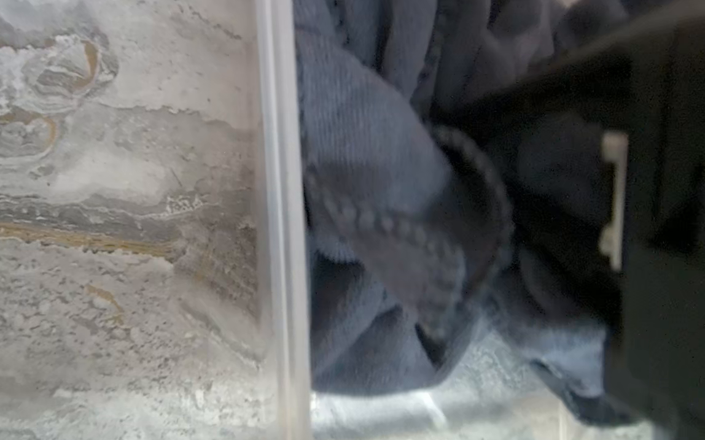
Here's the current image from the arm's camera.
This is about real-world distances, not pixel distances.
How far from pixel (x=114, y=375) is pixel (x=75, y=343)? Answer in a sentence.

The actual distance between pixel (x=75, y=343) and pixel (x=114, y=375) is close to 1.6 centimeters.

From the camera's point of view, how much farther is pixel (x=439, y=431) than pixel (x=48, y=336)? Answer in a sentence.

The difference in camera distance, pixel (x=439, y=431) minus pixel (x=48, y=336), is 4.4 centimeters.

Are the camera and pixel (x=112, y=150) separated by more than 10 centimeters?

yep

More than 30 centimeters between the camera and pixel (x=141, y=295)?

nope

